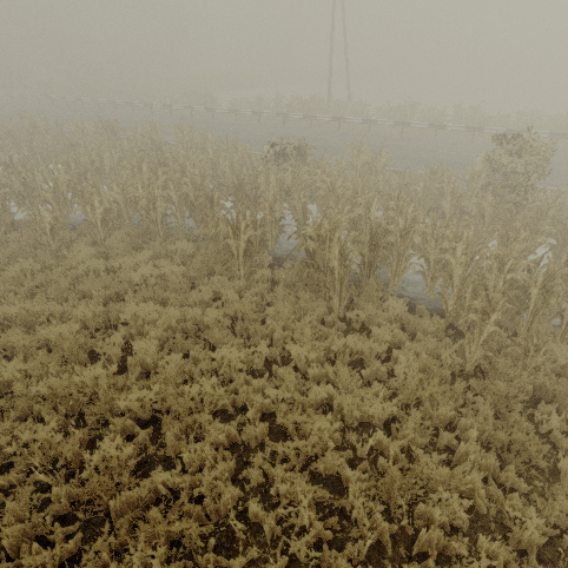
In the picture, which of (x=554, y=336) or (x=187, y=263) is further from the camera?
(x=187, y=263)

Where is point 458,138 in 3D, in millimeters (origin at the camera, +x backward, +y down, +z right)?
(-22681, -8731, 10583)

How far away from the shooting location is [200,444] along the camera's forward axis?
525cm

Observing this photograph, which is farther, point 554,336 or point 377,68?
point 377,68

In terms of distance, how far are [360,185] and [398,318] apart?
4993 mm

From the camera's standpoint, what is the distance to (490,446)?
17.5ft

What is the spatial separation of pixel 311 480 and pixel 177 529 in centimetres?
177

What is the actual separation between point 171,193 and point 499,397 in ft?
33.3

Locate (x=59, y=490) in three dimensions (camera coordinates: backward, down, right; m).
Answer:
(-4.72, 2.59, -2.79)

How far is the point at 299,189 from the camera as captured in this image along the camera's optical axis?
11.7 metres

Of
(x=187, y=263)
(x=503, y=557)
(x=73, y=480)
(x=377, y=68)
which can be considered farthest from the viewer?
(x=377, y=68)

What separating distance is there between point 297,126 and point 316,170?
15.0 meters

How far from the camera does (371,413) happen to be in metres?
5.66

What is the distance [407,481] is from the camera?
4.44 m

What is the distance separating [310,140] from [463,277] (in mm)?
15891

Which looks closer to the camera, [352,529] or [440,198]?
[352,529]

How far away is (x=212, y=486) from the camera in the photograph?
4.60 m

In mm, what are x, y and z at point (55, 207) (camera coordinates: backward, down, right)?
(-10918, -2119, -6401)

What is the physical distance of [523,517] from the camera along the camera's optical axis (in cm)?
411

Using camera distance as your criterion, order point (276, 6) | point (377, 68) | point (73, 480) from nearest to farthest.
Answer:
1. point (73, 480)
2. point (377, 68)
3. point (276, 6)

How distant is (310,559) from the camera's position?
13.8 feet
